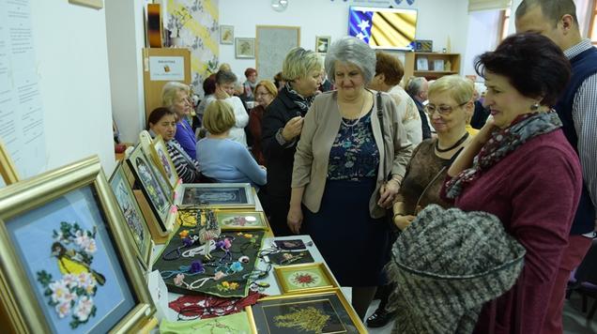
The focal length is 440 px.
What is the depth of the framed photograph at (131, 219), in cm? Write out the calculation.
Edges: (114, 168), (149, 260)
Real size ≈ 36.0 cm
Size in pixels = √((149 - 114)² + (260 - 168)²) = 98 px
Distance = focal length · real size / size in pixels = 440 · 36.0 / 98 = 161.6 cm
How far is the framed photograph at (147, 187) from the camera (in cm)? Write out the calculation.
Edges: (131, 151), (169, 221)
Real size ≈ 34.5 cm
Size in pixels = √((169 - 131)² + (221 - 151)²) = 80 px
Distance = focal length · real size / size in pixels = 440 · 34.5 / 80 = 189.8 cm
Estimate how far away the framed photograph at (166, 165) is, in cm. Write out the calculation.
Edges: (153, 138), (175, 188)
Real size ≈ 30.4 cm
Size in pixels = √((175 - 153)² + (188 - 138)²) = 55 px
Distance = focal length · real size / size in pixels = 440 · 30.4 / 55 = 243.2 cm
